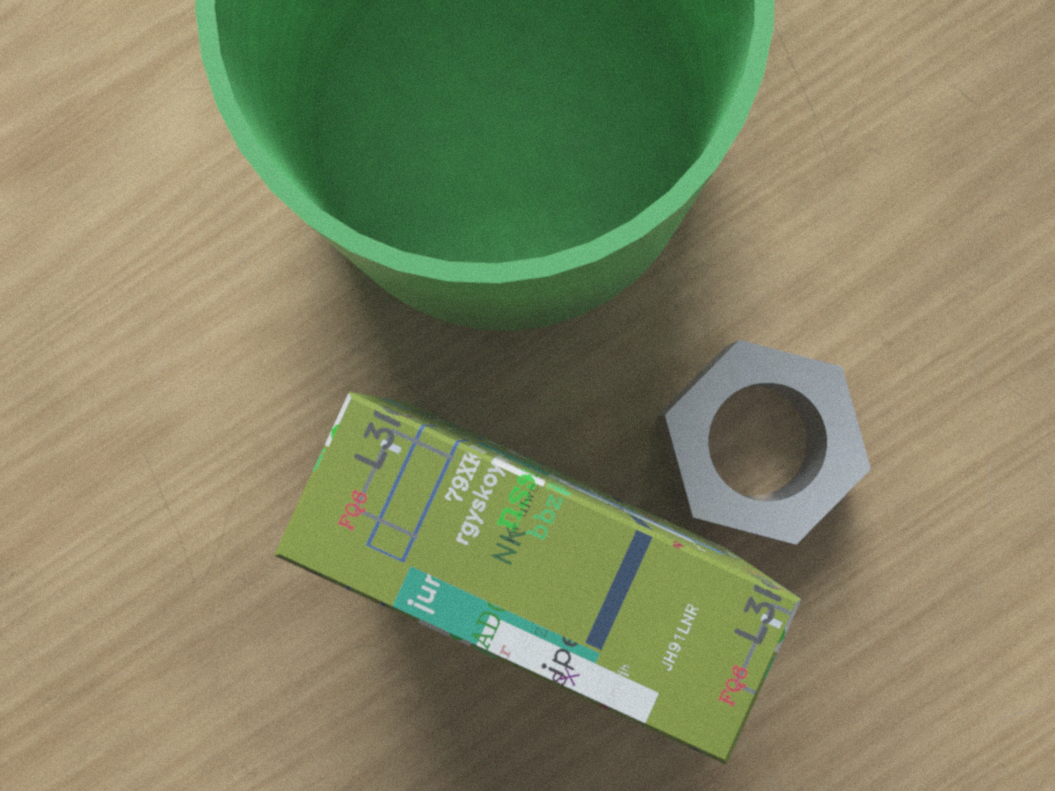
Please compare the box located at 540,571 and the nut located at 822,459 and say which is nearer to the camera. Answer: The box
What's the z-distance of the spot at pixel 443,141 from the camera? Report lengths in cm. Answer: 27.7 cm
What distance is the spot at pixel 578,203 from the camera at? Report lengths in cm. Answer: 27.6 cm
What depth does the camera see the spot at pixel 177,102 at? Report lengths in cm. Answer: 28.2 cm
